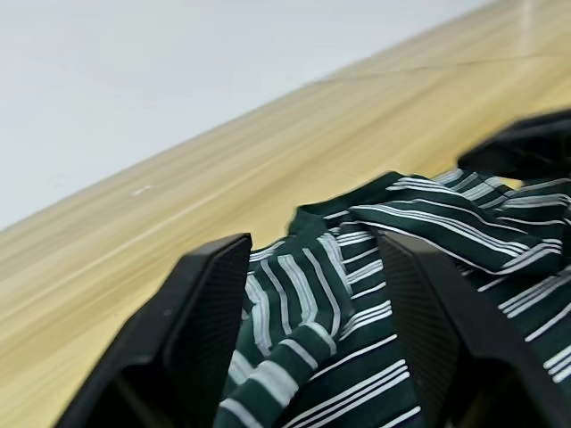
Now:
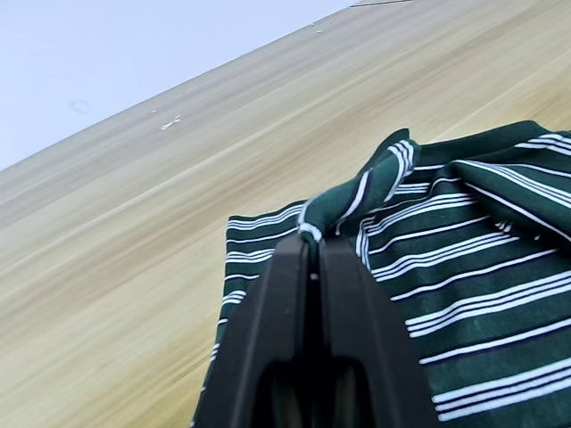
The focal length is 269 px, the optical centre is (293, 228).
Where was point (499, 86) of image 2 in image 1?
[403, 143]
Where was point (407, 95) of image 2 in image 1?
[335, 155]
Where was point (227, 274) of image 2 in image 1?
hidden
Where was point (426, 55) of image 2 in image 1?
[352, 123]
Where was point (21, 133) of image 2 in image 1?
out of view
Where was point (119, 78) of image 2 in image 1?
[94, 155]
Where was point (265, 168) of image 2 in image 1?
[220, 222]
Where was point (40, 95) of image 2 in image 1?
[19, 174]
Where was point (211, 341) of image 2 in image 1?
hidden
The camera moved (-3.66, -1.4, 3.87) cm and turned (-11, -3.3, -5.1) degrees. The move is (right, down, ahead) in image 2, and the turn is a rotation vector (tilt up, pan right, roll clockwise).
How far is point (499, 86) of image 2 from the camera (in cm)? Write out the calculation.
Match in image 1: (403, 143)
Lens distortion: small
Corrected for the turn = (403, 143) rotated by (11, 3.3, 5.1) degrees = (442, 91)
Disparity in x = 442 - 499 = -57 px
Pixels from centre = 442 - 293 = 149 px
Depth = (focal length × move right - pixels from centre × move ahead) / disparity = (269 × (-3.66) - 149 × 3.87) / (-57) = (-984.54 - 576.63) / (-57) = -1561.17 / (-57) = 27.4 cm
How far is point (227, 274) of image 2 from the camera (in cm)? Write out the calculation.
Match in image 1: hidden, so can't triangulate
Depth ≈ 20.0 cm
